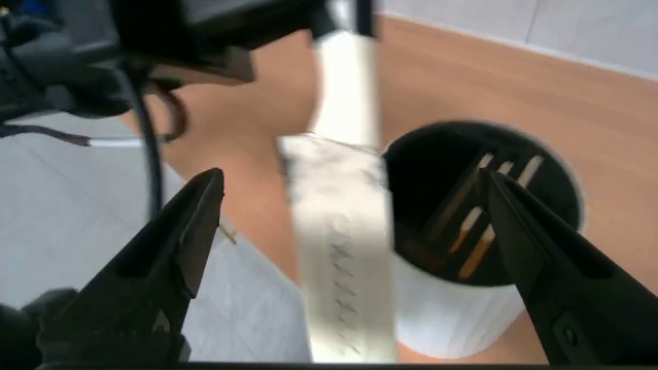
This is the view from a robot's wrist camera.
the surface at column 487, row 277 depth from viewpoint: 0.213 m
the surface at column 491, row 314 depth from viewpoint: 0.254 m
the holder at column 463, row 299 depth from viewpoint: 0.226 m
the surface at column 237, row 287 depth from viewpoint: 1.401 m
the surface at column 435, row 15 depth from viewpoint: 0.730 m
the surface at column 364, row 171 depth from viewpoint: 0.141 m
